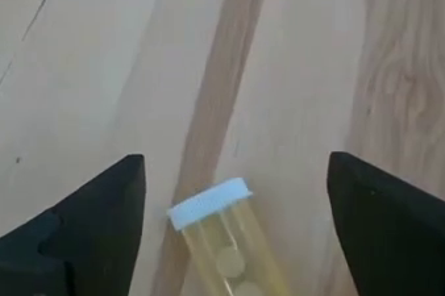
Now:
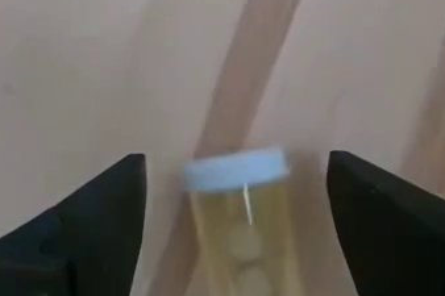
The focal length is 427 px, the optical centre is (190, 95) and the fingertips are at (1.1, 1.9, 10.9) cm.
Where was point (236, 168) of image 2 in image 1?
[211, 200]
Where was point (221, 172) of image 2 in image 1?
[199, 206]
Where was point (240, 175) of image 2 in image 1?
[215, 206]
